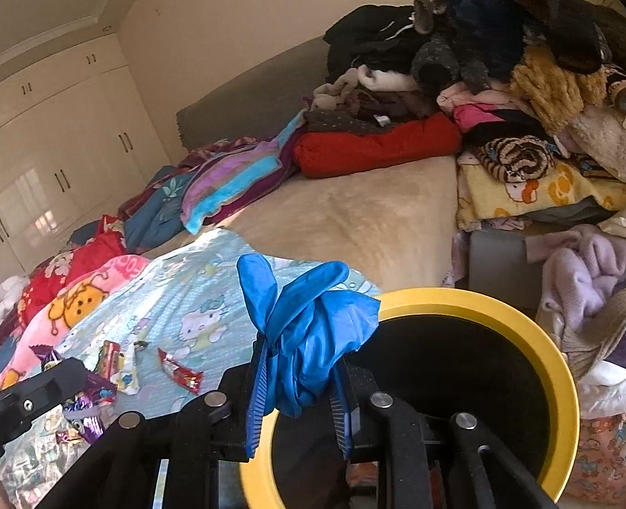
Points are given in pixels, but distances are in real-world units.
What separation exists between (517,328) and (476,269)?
57.9 cm

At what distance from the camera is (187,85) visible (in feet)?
6.64

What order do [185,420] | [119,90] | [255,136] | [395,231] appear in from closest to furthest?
[185,420] → [395,231] → [255,136] → [119,90]

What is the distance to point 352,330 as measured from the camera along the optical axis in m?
0.10

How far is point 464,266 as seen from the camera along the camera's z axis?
76.8cm

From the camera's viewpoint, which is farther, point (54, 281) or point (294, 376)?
point (54, 281)

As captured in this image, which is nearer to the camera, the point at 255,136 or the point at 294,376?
the point at 294,376

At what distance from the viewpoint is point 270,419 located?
0.690 ft

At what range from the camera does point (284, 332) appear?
4.12 inches

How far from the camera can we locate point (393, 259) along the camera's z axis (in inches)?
17.96

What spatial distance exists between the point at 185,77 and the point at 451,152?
7.663ft

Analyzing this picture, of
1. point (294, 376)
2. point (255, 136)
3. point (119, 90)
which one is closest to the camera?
point (294, 376)

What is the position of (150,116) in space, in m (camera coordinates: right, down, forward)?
(-1.779, -1.584, 2.518)

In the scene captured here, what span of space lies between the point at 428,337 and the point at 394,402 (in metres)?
0.22

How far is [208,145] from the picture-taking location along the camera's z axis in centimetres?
145.9

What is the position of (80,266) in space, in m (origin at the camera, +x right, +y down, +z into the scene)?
(-0.778, 0.023, 0.718)

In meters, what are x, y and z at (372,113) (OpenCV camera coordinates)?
(0.196, -0.454, 0.820)

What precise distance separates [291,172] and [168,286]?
58.0cm

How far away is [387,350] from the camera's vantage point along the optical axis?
0.28 meters

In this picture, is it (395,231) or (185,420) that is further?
(395,231)

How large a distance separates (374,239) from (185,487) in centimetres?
45.5

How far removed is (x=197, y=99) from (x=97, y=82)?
1358 millimetres

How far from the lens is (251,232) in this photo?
65.5 cm
